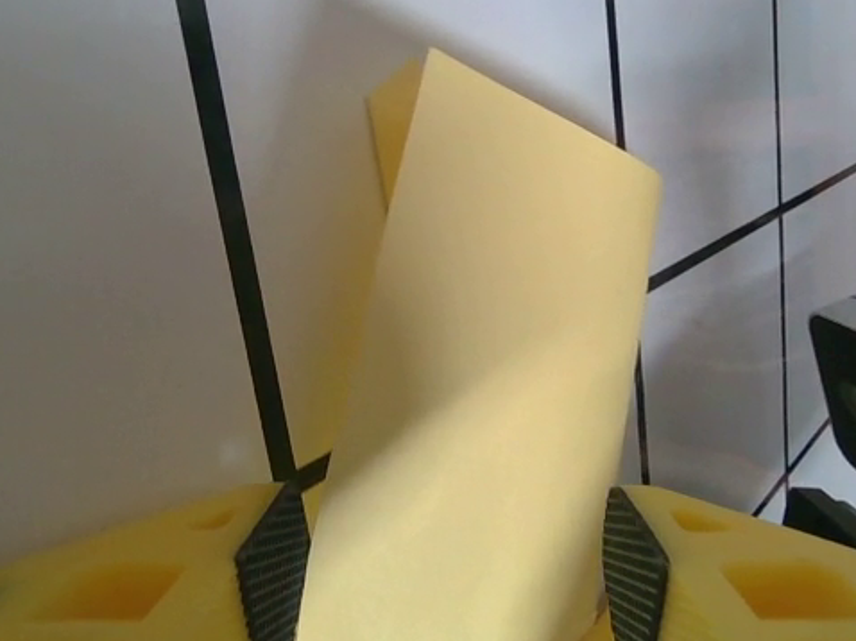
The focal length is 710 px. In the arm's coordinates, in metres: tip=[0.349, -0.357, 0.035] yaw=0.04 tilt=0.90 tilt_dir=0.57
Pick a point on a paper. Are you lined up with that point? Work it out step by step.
Paper: pixel (453, 563)
Going straight down, the gripper lands at: (347, 475)
Offset right in the picture ≈ 0.022 m
Offset up in the picture ≈ -0.022 m
Picture right, in the arm's axes = (cos(yaw), sin(yaw)) = (cos(0.04), sin(0.04)) = (0.999, 0.040)
Picture up, in the arm's axes = (-sin(yaw), cos(yaw)) = (-0.040, 0.999)
Move = offset right × picture right + offset up × picture up = 0.022 × (0.999, 0.040) + (-0.022) × (-0.040, 0.999) = (0.023, -0.021) m
Target = tip + move = (0.349, -0.357) + (0.023, -0.021) = (0.372, -0.378) m
Distance to move = √(0.023² + (-0.021)²) = 0.031 m
Lined up (within 0.02 m)? 0.031 ≥ 0.02, so no
